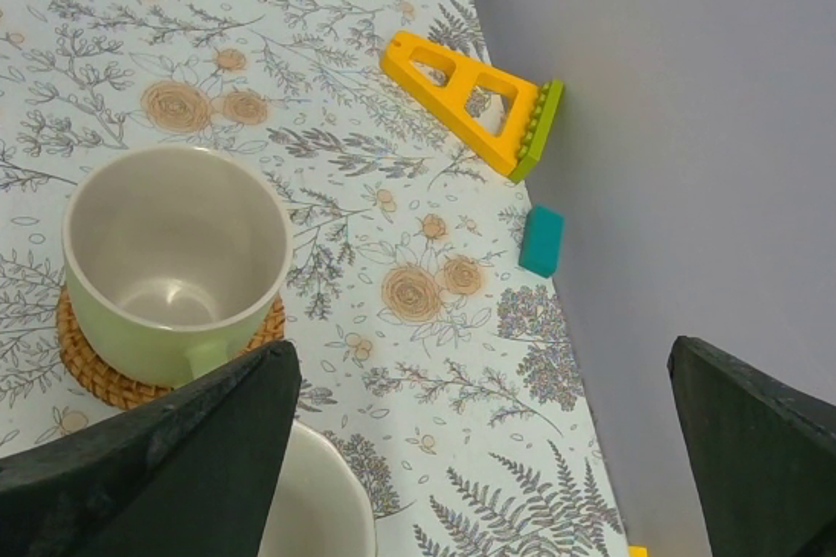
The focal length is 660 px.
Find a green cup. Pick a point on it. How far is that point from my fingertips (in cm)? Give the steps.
Where the fingertips would meet: at (483, 354), depth ≈ 14.9 cm
Green cup: at (177, 258), depth ≈ 31.3 cm
Ahead = object depth − fingertip depth = 31.3 − 14.9 = 16.4 cm
Right of the fingertips ≈ -14.6 cm
Down from the fingertips ≈ -2.5 cm
Total distance = √(ahead² + right² + down²) = √(16.4² + (-14.6)² + (-2.5)²) = 22.1 cm
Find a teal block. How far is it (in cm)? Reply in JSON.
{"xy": [540, 238], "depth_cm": 47.4}
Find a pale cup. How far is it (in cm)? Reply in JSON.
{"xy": [315, 540], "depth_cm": 24.5}
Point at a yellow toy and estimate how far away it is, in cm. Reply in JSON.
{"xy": [475, 98], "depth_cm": 52.3}
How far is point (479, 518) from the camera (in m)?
0.367
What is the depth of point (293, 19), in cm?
47.7
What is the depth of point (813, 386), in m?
0.351
